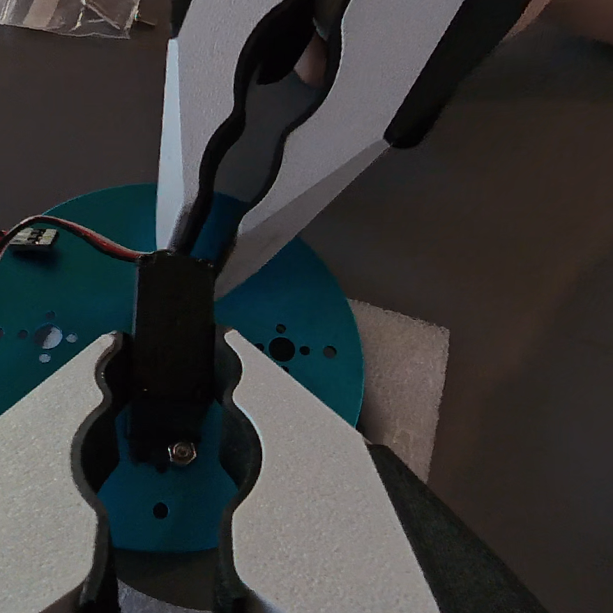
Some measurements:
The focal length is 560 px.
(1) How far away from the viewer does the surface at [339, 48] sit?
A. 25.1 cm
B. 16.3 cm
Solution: B.
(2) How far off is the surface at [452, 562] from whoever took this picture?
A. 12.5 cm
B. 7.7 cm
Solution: B.
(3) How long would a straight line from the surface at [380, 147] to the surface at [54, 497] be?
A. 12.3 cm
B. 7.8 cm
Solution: A.
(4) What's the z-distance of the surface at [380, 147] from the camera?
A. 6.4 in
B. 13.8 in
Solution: A.
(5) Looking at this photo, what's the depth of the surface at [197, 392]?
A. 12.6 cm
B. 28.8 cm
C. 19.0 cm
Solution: A.
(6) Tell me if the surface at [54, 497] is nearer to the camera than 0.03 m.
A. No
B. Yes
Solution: A.
